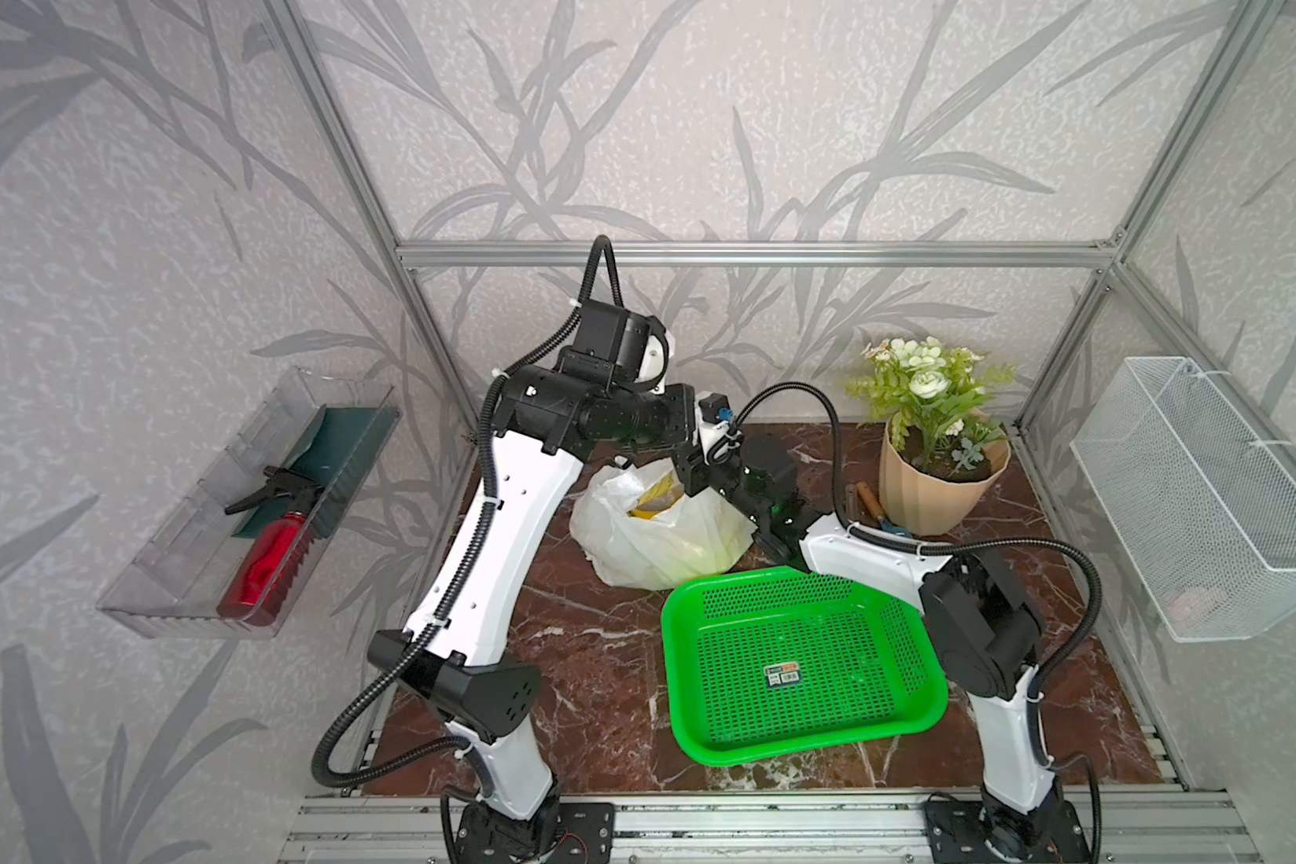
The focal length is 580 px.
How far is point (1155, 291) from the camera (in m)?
0.904
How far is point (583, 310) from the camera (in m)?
0.523
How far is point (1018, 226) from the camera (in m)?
0.951
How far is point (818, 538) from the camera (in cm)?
67.0
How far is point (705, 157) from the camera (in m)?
0.866
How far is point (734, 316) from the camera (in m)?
1.079
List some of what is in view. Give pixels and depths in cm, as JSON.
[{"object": "artificial white flower plant", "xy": [929, 393], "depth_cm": 85.7}]
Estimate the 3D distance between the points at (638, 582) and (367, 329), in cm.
58.8
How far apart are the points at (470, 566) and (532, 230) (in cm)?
70.0
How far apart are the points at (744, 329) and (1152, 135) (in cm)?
67.6
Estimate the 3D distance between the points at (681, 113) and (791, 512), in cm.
58.4
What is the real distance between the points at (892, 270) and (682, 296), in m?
0.372
